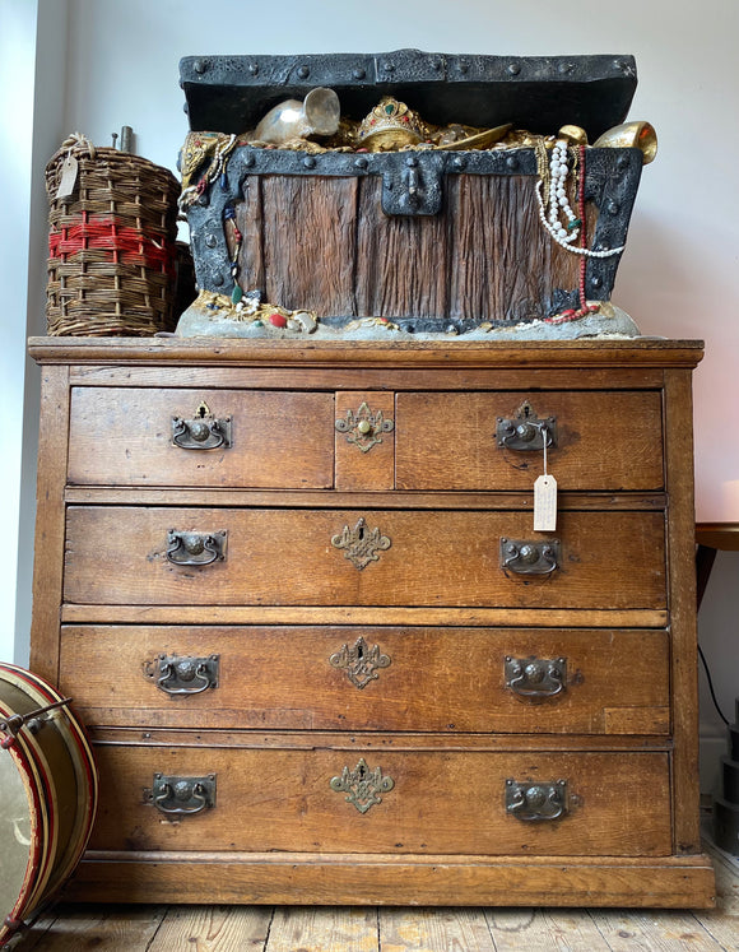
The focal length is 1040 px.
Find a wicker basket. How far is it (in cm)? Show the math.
Location: (110, 244)
Endpoints: (107, 149), (112, 335)
Size in pixels = sqrt((112 - 107)^2 + (335 - 149)^2) = 186 px
True size ≈ 29.5 cm
Depth = focal length * true size / size in pixels = 1040 * 29.5 / 186 = 164.9 cm
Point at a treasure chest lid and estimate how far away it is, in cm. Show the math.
Location: (417, 88)
Endpoints: (180, 84), (635, 88)
Size in pixels = sqrt((635 - 180)^2 + (88 - 84)^2) = 455 px
True size ≈ 71.7 cm
Depth = focal length * true size / size in pixels = 1040 * 71.7 / 455 = 163.9 cm
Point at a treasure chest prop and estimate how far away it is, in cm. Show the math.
Location: (405, 187)
Endpoints: (184, 195), (638, 180)
Size in pixels = sqrt((638 - 184)^2 + (195 - 180)^2) = 454 px
True size ≈ 71.4 cm
Depth = focal length * true size / size in pixels = 1040 * 71.4 / 454 = 163.6 cm
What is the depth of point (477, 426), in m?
1.49
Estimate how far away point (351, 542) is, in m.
1.47
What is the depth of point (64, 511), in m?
1.49
